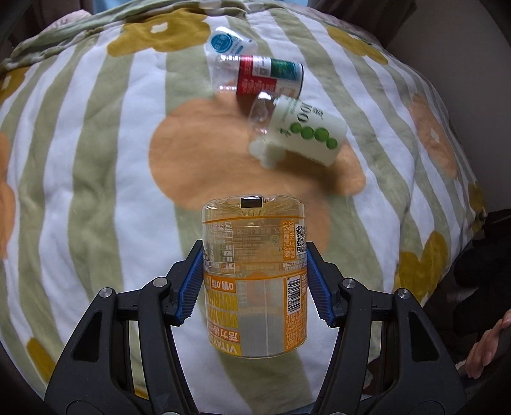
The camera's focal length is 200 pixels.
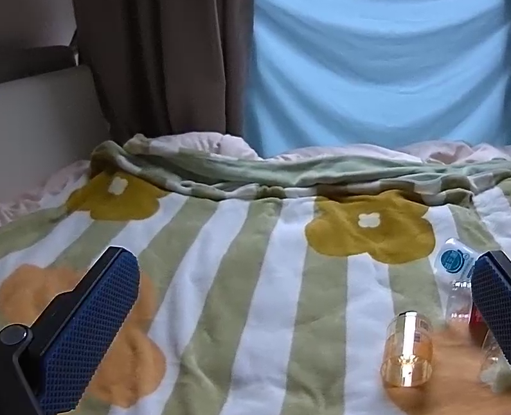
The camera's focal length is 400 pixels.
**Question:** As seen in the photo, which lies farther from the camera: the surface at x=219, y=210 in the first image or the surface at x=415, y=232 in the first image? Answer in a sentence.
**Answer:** The surface at x=415, y=232 in the first image is the farther one.

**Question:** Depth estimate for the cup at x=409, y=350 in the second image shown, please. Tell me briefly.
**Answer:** Roughly 15.9 inches.

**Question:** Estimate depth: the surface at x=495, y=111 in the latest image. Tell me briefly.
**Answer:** About 44.1 inches from the camera.

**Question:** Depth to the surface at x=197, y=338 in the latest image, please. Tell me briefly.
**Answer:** Roughly 20.3 inches from the viewpoint.

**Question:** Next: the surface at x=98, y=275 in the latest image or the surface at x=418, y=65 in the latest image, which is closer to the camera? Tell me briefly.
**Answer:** the surface at x=98, y=275 in the latest image

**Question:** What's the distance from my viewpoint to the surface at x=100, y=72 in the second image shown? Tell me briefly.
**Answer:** Close to 43.9 inches.

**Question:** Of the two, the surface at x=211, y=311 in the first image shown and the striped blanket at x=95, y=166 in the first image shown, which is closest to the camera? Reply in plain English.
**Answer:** The surface at x=211, y=311 in the first image shown, I think.

